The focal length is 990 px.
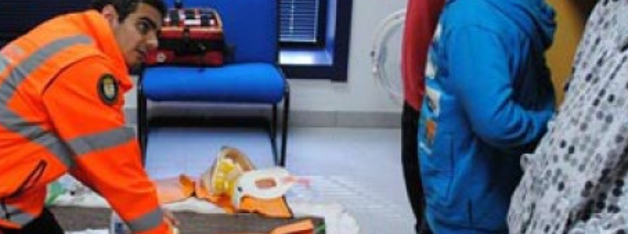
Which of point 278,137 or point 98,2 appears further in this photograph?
point 278,137

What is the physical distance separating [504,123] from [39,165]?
0.96m

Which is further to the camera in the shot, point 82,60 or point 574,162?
point 82,60

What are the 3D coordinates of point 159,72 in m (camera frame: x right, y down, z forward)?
(-0.60, -0.17, 3.84)

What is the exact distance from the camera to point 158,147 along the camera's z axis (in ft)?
13.6

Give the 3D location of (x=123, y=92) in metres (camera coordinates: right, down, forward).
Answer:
(-0.40, -0.05, 2.05)

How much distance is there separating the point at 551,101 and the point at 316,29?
2755 millimetres

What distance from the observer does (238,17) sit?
406 centimetres

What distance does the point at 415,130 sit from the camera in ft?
8.48

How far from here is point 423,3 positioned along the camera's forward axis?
2.38m

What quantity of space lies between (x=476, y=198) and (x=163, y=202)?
1.81 m

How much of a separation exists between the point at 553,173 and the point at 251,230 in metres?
1.99

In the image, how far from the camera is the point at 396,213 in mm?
3605

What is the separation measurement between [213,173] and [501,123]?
204cm

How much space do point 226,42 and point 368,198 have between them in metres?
0.86

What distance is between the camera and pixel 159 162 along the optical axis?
3986 millimetres

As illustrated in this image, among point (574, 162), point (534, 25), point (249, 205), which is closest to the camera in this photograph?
point (574, 162)

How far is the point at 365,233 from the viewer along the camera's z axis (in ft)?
11.2

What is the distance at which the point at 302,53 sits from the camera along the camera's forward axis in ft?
15.3

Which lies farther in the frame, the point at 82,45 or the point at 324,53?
the point at 324,53

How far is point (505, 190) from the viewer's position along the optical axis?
76.4 inches

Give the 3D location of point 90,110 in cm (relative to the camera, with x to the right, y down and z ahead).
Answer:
(-45, -1, 197)

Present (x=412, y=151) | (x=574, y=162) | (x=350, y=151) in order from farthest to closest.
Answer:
(x=350, y=151)
(x=412, y=151)
(x=574, y=162)
